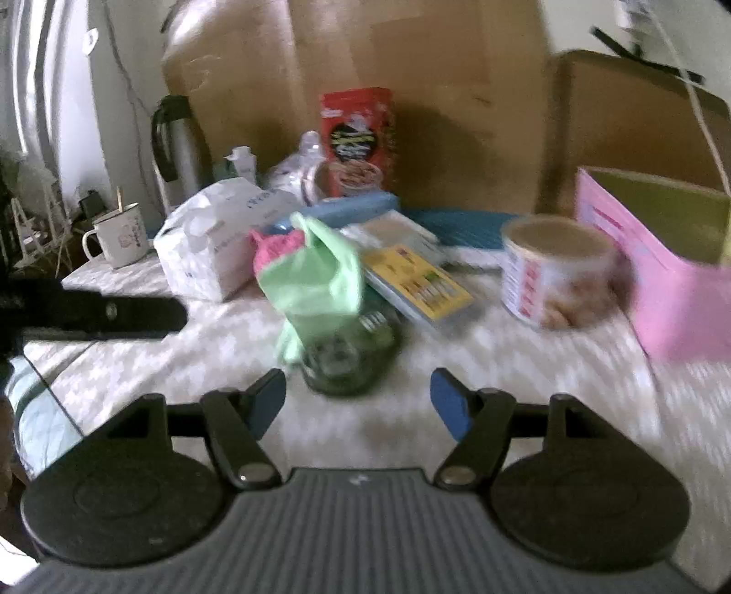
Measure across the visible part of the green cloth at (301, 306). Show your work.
Actual size ~ 9.3 cm
Edges: (277, 349), (342, 235)
Size in pixels = sqrt((342 - 277)**2 + (349 - 235)**2) = 131 px
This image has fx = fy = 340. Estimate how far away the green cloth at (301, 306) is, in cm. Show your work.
Distance = focal length * actual size / size in pixels = 340 * 9.3 / 131 = 24.1 cm
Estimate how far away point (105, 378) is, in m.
0.211
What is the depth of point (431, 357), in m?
0.199
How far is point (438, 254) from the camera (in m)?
0.302
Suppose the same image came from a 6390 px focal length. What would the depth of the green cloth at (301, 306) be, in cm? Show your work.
Distance = focal length * actual size / size in pixels = 6390 * 9.3 / 131 = 453.6 cm
